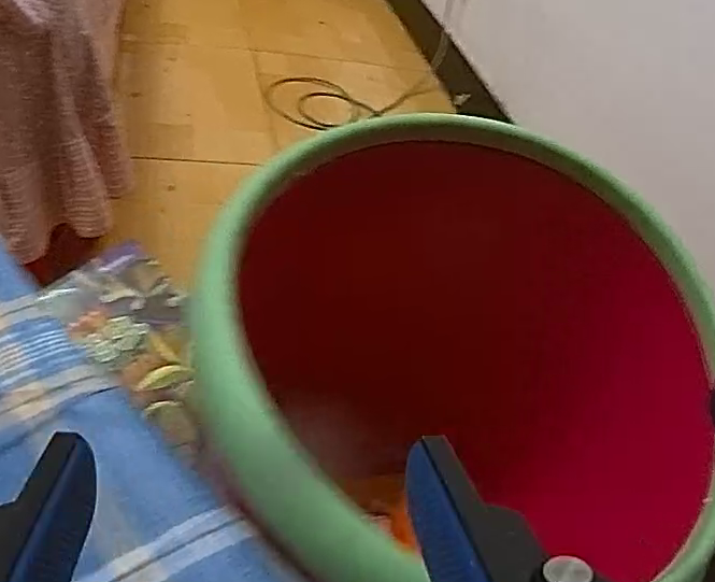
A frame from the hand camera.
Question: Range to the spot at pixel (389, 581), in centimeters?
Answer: 16.5 centimeters or so.

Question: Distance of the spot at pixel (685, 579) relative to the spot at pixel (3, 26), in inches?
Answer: Roughly 28.9 inches.

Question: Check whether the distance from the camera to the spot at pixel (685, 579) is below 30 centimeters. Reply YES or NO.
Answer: YES

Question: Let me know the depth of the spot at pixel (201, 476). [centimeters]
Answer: I'd say 19.3 centimeters.

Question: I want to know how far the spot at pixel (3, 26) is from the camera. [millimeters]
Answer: The depth is 589 millimeters.

